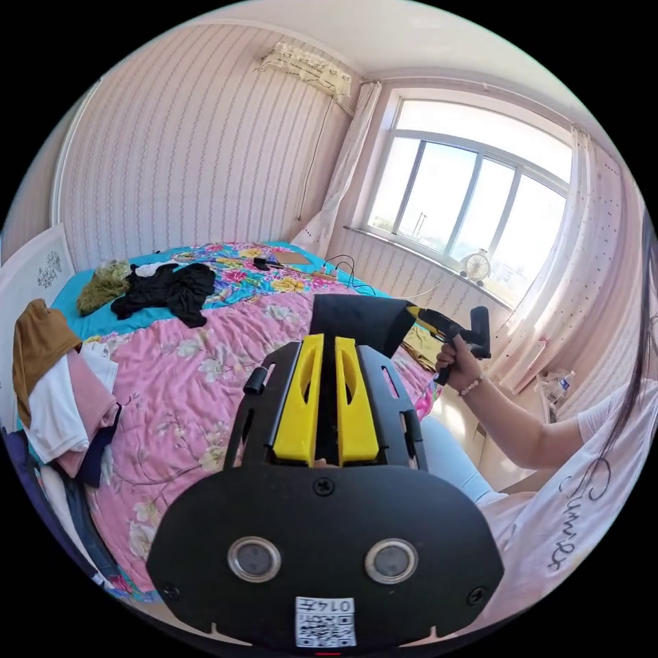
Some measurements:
How much more remote from the camera is pixel 325,229 than pixel 297,302?

Something like 3.5 feet.

Please compute the straight-line distance between pixel 254,303 and pixel 465,305.

That's roughly 5.6 feet.

Pixel 254,303 and pixel 402,181: which of them is farther from the lens?

I'd go with pixel 402,181.

From where the camera is, is pixel 342,245 the more distant one compared to pixel 229,265? (yes/no)

yes

How far is pixel 229,265 away from pixel 342,245?

About 4.7 feet.

Not the pixel distance, the real one: how far is pixel 402,181 from pixel 325,229?

That's roughly 3.5 feet.

Would you say pixel 465,305 lies more than 2.4 feet from where the camera is? (yes/no)

yes

